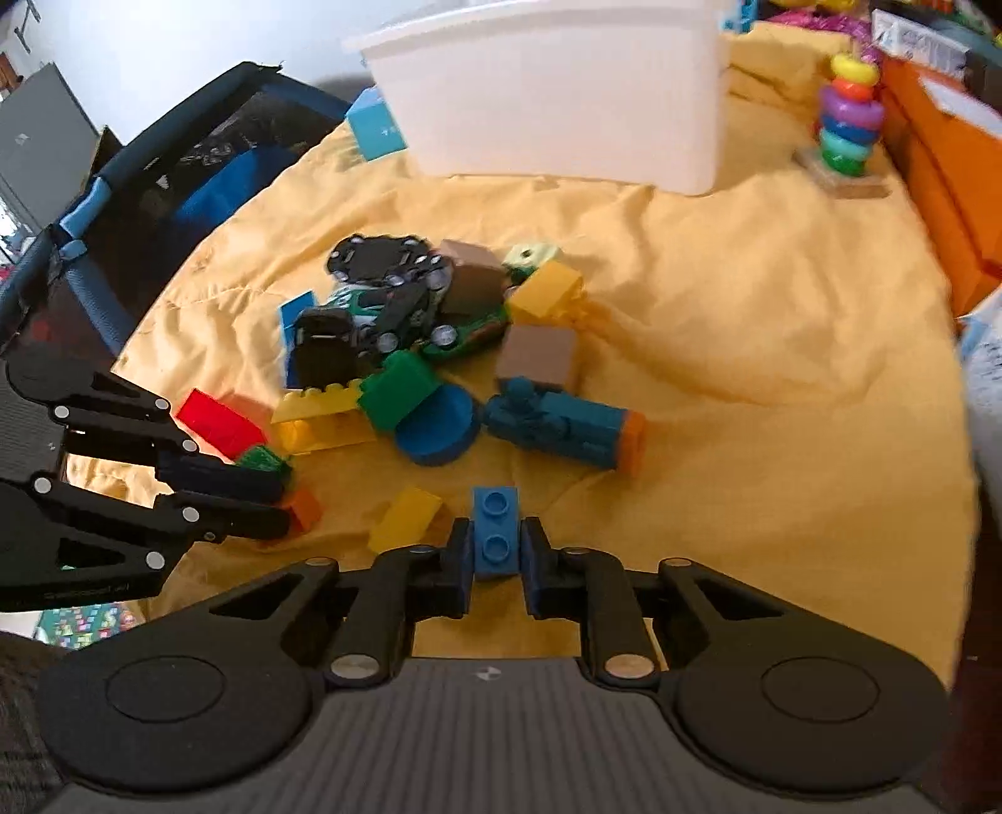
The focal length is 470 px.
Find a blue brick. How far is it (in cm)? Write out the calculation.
Position in the image: (495, 530)
Endpoints: (495, 487), (497, 577)
Span in pixels = sqrt((497 - 495)**2 + (577 - 487)**2) = 90 px
True span ~ 2.8 cm
Depth = focal length * true span / span in pixels = 470 * 2.8 / 90 = 14.6 cm
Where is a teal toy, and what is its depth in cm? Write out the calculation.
Position in the image: (563, 426)
Endpoints: (487, 402), (642, 449)
Span in pixels = sqrt((642 - 487)**2 + (449 - 402)**2) = 162 px
True span ~ 6.3 cm
Depth = focal length * true span / span in pixels = 470 * 6.3 / 162 = 18.3 cm
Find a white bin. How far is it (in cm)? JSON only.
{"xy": [552, 94], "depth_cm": 23.2}
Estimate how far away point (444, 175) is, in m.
0.336
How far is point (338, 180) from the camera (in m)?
0.379
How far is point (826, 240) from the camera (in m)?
0.204
